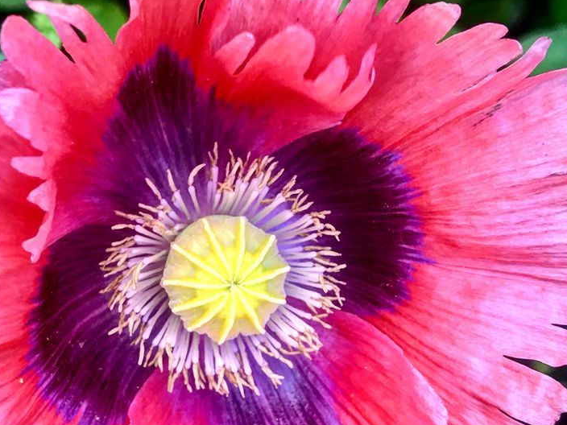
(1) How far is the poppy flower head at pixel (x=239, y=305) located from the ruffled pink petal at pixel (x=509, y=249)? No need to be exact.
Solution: approx. 4 centimeters
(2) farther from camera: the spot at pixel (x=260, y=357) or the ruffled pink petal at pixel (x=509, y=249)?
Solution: the spot at pixel (x=260, y=357)
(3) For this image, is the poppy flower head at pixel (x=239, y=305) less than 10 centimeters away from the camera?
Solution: no
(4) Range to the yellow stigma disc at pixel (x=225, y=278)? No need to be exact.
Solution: approx. 18 centimeters
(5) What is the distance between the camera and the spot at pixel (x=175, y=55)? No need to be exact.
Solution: approx. 16 centimeters
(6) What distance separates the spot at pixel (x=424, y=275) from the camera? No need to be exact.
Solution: approx. 18 centimeters
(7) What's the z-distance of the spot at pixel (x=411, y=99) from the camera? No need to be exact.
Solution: approx. 17 centimeters
